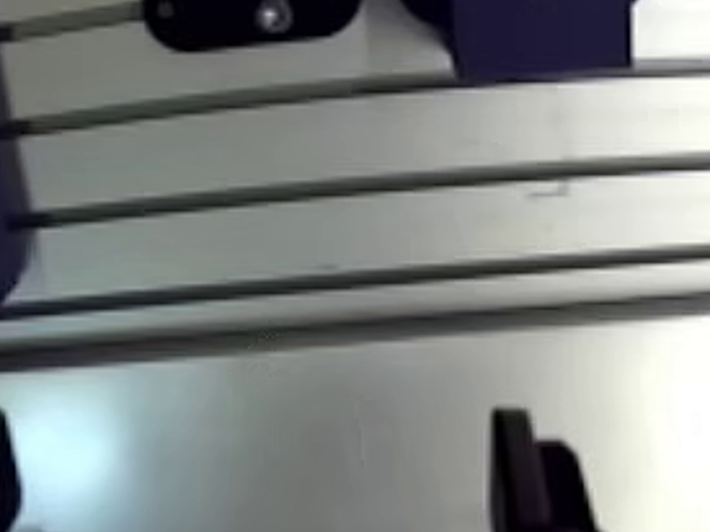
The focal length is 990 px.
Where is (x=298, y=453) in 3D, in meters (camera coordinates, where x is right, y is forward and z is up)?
(-0.032, 0.539, -0.103)

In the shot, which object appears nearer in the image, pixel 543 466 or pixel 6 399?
pixel 543 466

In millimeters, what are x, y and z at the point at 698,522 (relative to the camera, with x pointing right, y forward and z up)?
(204, 551, -152)

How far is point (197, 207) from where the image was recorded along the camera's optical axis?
502 mm

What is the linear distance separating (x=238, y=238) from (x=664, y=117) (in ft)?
0.734

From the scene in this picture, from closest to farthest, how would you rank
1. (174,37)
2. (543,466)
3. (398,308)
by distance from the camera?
1. (543,466)
2. (174,37)
3. (398,308)

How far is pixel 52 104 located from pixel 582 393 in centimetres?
31.7

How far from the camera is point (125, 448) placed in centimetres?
53.8

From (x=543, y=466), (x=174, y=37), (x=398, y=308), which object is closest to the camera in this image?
(x=543, y=466)

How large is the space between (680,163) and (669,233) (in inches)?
1.46

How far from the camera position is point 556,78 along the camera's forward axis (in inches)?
18.42

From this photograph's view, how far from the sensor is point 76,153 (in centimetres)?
49.0

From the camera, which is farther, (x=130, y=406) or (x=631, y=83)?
(x=130, y=406)

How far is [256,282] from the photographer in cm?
51.8

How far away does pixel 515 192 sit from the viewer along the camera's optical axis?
49.2cm

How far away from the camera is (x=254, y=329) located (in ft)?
1.716

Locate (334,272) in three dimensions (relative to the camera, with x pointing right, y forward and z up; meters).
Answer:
(-0.011, 0.513, -0.003)

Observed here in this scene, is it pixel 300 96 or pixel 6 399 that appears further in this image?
pixel 6 399

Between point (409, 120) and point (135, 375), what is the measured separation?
0.198 meters

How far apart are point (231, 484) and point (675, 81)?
0.323 m

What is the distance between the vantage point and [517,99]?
47.6 centimetres

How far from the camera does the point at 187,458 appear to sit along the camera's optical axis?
1.771 ft

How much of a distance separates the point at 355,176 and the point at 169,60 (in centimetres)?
11.0
